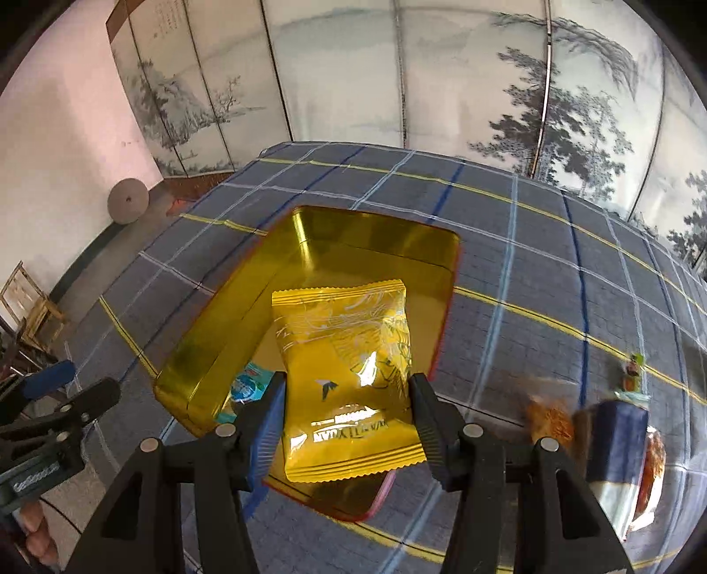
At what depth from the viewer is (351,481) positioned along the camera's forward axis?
0.15 meters

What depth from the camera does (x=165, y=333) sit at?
0.819 feet

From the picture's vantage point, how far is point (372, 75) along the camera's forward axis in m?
0.70

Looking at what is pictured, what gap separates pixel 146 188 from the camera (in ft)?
6.44

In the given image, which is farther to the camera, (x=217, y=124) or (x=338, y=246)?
(x=217, y=124)

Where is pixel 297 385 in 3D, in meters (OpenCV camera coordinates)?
(-0.021, 0.033, 0.106)

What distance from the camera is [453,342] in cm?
21.1

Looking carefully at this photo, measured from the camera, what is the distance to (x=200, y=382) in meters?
0.21

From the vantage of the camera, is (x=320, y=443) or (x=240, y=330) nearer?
(x=320, y=443)

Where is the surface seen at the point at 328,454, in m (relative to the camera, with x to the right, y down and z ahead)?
(-0.008, 0.059, 0.096)

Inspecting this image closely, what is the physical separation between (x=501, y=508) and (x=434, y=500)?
12.9cm

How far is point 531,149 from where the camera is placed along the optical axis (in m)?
0.63

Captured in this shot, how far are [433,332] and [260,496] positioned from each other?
0.617 ft

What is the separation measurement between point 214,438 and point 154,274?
14.14 inches

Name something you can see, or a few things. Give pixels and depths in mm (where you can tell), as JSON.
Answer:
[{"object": "gold tin box", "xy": [380, 239], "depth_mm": 268}, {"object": "yellow snack bag", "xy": [349, 375], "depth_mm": 108}, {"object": "orange crisp bag", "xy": [550, 417], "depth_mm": 139}, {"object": "small teal snack packet", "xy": [245, 387], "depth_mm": 178}, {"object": "dark blue pack", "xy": [619, 437]}]

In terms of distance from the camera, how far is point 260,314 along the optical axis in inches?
9.81

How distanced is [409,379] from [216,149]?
165.2 centimetres

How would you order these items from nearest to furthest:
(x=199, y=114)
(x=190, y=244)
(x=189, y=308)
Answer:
(x=189, y=308) → (x=190, y=244) → (x=199, y=114)
